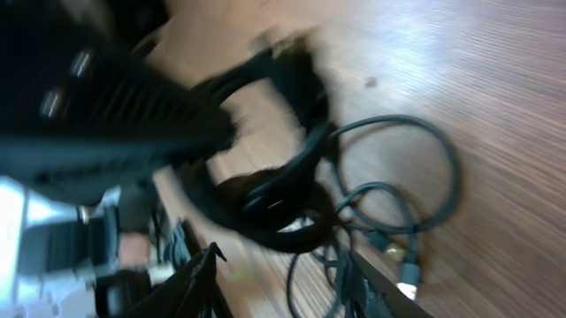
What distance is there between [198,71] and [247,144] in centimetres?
24.6

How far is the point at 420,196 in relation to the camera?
232mm

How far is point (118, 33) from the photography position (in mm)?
159

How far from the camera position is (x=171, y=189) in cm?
62.3

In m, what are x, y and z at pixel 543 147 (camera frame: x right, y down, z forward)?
(0.166, -0.007, 0.179)

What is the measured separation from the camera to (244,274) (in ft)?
1.307

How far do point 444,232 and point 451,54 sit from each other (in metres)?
0.139

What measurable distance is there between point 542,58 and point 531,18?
29mm

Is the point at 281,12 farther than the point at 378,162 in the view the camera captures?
Yes

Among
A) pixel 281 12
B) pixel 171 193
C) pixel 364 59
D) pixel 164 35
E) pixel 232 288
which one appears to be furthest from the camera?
pixel 164 35

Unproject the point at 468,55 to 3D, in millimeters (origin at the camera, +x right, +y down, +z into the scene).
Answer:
(142, -78, 215)

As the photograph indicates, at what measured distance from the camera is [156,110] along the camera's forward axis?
0.364ft

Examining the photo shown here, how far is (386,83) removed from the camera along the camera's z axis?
264 millimetres

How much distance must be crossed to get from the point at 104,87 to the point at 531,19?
0.841 ft

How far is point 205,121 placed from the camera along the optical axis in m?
0.114

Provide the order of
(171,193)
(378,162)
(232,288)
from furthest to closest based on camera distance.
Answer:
(171,193)
(232,288)
(378,162)

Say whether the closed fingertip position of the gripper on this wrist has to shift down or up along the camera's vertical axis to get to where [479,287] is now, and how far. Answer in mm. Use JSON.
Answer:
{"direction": "down", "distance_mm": 55}

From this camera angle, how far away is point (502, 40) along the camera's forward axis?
200 millimetres

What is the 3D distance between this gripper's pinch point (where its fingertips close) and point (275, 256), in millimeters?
274

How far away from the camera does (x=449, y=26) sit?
22.7cm

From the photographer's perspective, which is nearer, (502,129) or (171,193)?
(502,129)

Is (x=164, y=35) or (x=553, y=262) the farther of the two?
(x=164, y=35)

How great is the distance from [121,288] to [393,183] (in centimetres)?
35.3

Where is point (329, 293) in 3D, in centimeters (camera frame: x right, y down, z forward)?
(5.0, 13.7, 28.9)

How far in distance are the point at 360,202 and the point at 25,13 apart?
0.257m

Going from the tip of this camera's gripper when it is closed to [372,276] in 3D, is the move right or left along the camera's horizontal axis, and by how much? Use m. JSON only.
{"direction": "right", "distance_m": 0.024}

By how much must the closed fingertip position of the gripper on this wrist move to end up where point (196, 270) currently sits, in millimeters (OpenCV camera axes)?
(-22, -5, -19)
